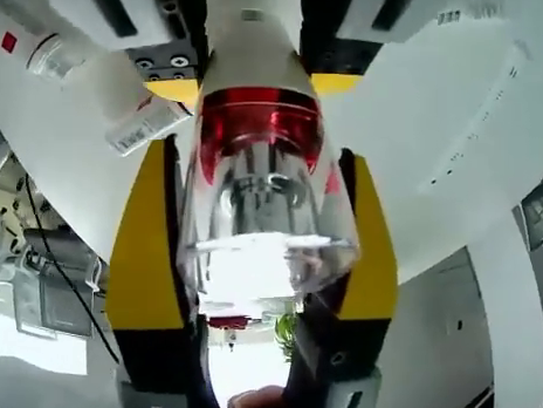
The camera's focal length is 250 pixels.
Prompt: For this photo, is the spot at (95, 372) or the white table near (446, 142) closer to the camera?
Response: The white table near (446, 142)

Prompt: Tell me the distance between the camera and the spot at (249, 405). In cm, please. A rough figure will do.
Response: 8 cm

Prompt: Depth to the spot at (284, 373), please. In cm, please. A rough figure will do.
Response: 188 cm

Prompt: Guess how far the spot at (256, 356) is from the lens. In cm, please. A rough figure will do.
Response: 194 cm

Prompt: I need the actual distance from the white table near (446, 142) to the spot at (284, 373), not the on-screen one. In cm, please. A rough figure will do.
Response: 230 cm

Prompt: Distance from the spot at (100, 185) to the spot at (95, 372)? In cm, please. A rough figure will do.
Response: 247 cm

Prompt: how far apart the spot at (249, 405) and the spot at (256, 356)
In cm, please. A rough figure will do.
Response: 227 cm

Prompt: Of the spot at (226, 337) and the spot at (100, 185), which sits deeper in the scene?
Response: The spot at (226, 337)

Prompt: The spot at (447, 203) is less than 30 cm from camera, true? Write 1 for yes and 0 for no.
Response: 0

